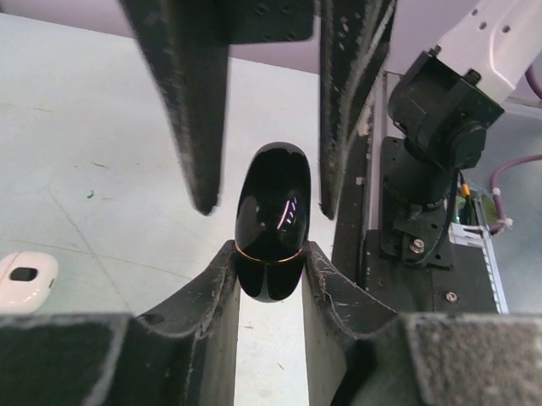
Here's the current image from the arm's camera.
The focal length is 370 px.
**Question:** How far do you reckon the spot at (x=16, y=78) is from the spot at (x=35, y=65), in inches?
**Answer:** 1.6

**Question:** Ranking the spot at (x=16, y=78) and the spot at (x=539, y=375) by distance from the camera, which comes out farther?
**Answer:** spot at (x=16, y=78)

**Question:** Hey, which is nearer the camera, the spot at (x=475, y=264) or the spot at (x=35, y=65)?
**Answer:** spot at (x=475, y=264)

